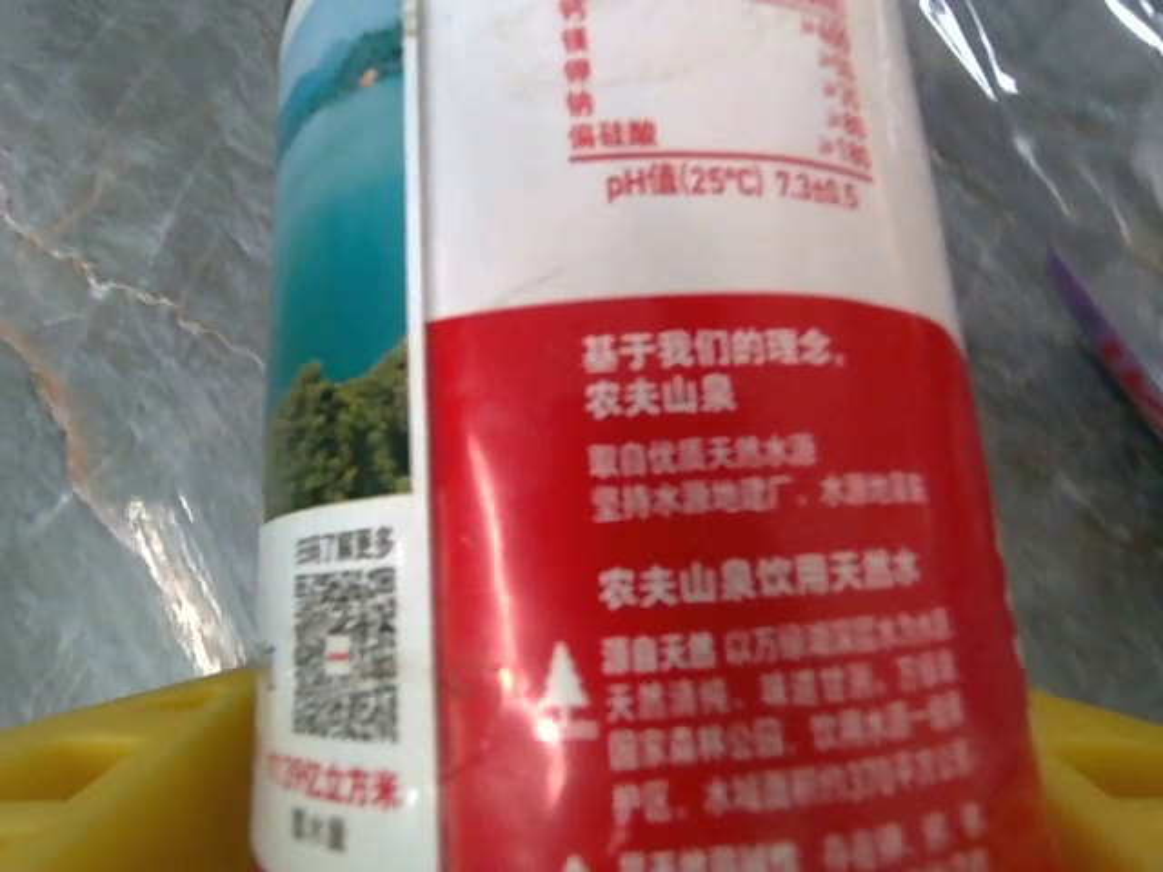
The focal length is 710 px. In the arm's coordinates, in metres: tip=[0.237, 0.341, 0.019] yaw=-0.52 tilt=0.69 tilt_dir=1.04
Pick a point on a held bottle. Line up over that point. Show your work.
Held bottle: pixel (689, 544)
Spot straight below the gripper: (591, 697)
Gap right in the picture ≈ 0.007 m
Gap up in the picture ≈ 0.017 m
Picture right, in the arm's axes = (cos(yaw), sin(yaw)) = (cos(-0.52), sin(-0.52)) = (0.868, -0.497)
Picture up, in the arm's axes = (-sin(yaw), cos(yaw)) = (0.497, 0.868)
Move = gap right · picture right + gap up · picture up = 0.007 · (0.868, -0.497) + 0.017 · (0.497, 0.868) = (0.015, 0.011) m
Goal = tip + move = (0.237, 0.341) + (0.015, 0.011) = (0.252, 0.352) m
Length of the move = √(0.015² + 0.011²) = 0.019 m
Already lined up (within 0.02 m)? 0.019 < 0.02, so yes
